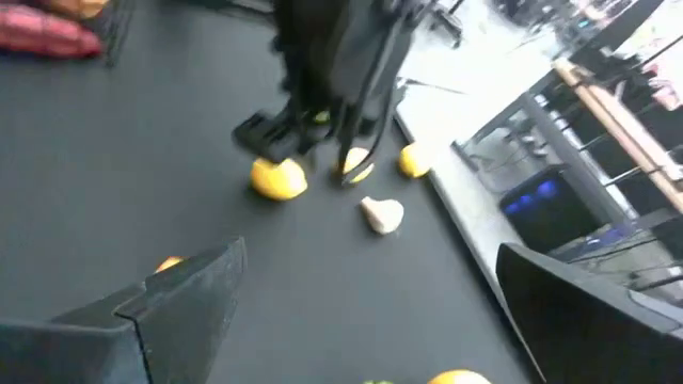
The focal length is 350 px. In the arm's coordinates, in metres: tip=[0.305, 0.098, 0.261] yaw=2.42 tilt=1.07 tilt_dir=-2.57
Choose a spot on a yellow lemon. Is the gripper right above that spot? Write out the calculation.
Yellow lemon: pixel (279, 179)
Going straight down, the gripper lands at: (210, 381)
Error right in the picture ≈ 0.025 m
Error up in the picture ≈ 0.218 m
Picture right, in the arm's axes = (cos(yaw), sin(yaw)) = (cos(2.42), sin(2.42)) = (-0.751, 0.661)
Picture up, in the arm's axes = (-sin(yaw), cos(yaw)) = (-0.661, -0.751)
Move = error right · picture right + error up · picture up = 0.025 · (-0.751, 0.661) + 0.218 · (-0.661, -0.751) = (-0.163, -0.147) m
Goal = tip + move = (0.305, 0.098) + (-0.163, -0.147) = (0.142, -0.049) m
Distance to move = √((-0.163)² + (-0.147)²) = 0.219 m
Lined up (within 0.02 m)? 0.219 ≥ 0.02, so no
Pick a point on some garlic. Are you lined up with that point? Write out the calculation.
Garlic: pixel (382, 211)
Going straight down, the gripper lands at: (210, 381)
Error right in the picture ≈ 0.186 m
Error up in the picture ≈ 0.231 m
Picture right, in the arm's axes = (cos(yaw), sin(yaw)) = (cos(2.42), sin(2.42)) = (-0.751, 0.661)
Picture up, in the arm's axes = (-sin(yaw), cos(yaw)) = (-0.661, -0.751)
Move = error right · picture right + error up · picture up = 0.186 · (-0.751, 0.661) + 0.231 · (-0.661, -0.751) = (-0.292, -0.051) m
Goal = tip + move = (0.305, 0.098) + (-0.292, -0.051) = (0.013, 0.047) m
Distance to move = √((-0.292)² + (-0.051)²) = 0.296 m
Lined up (within 0.02 m)? 0.296 ≥ 0.02, so no
